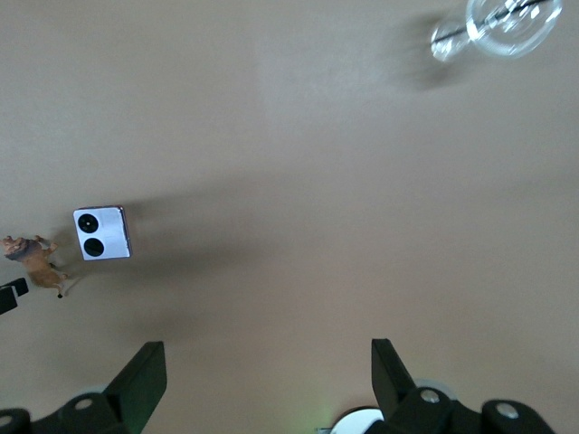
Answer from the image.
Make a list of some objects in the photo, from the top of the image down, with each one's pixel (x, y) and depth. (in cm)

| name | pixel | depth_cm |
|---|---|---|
| clear glass | [501, 28] | 37.6 |
| white flip phone | [102, 233] | 55.1 |
| brown animal figurine | [31, 253] | 52.7 |

